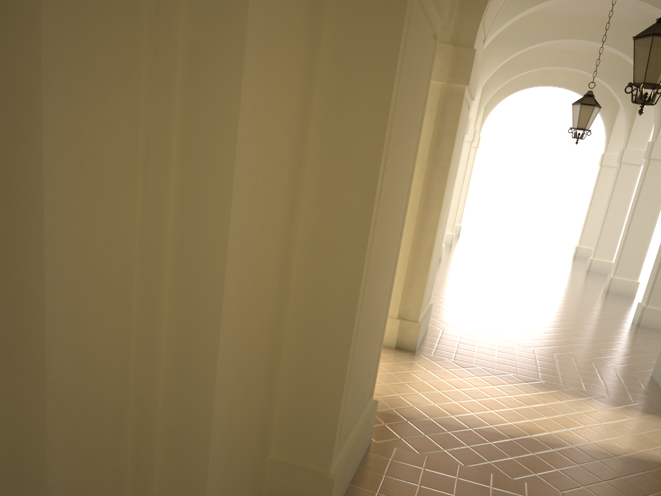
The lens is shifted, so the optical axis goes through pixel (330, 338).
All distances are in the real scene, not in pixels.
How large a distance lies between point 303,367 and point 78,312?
1777 millimetres

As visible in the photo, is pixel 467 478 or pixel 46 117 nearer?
pixel 46 117

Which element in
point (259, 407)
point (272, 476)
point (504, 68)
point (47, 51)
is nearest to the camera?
point (47, 51)

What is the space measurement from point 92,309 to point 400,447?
3640 millimetres

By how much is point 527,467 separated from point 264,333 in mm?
3243

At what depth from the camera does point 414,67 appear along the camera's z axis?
3.62m

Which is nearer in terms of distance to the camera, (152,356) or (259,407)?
(152,356)

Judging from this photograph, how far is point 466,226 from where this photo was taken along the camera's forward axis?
28.6m

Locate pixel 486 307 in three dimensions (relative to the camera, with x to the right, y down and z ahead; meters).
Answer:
(3.21, -0.64, 11.66)

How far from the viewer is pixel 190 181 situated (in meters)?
2.60

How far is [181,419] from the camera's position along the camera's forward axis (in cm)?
297

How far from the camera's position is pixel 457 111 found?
7.24 metres

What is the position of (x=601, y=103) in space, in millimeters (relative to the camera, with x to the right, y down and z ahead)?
(10116, -8759, 21118)

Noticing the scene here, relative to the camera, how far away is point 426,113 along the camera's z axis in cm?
726

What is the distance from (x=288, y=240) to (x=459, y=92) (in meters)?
4.91

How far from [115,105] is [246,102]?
0.57 metres

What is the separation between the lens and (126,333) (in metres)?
2.60

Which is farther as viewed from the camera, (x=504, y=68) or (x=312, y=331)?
(x=504, y=68)

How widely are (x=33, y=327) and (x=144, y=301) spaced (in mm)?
582

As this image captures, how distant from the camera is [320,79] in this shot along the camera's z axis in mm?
3282

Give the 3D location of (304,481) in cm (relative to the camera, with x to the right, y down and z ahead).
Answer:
(-18, 101, 397)

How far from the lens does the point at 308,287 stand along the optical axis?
3637 millimetres

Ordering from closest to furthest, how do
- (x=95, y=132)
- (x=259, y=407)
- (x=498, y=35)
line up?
(x=95, y=132), (x=259, y=407), (x=498, y=35)
